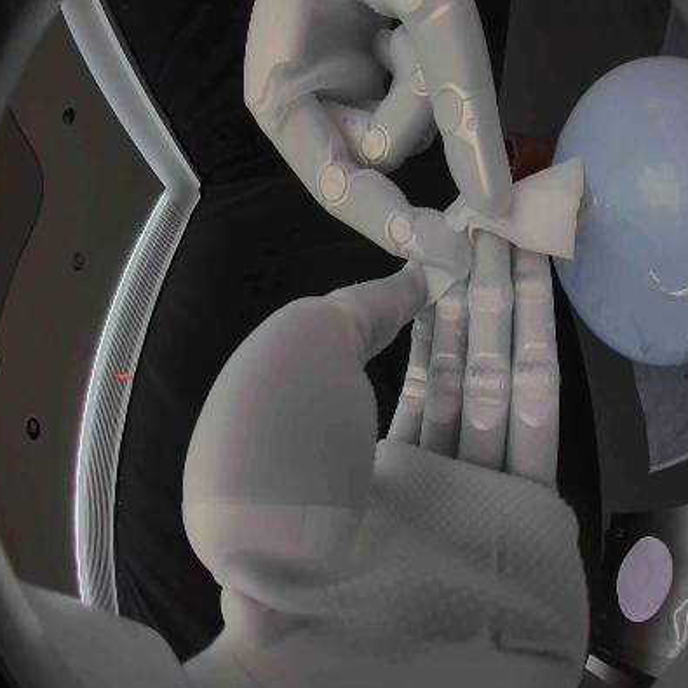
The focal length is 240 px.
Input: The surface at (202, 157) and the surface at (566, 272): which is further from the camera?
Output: the surface at (202, 157)
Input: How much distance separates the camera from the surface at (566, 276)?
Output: 12.4 cm
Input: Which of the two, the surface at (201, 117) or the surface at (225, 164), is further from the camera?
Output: the surface at (225, 164)
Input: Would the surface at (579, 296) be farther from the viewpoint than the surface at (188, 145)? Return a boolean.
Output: false
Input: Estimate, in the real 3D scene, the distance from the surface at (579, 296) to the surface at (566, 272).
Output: 1.8 cm
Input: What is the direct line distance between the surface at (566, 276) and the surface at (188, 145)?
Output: 162.6 cm
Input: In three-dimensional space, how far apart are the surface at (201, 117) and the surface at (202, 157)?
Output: 21.9 cm
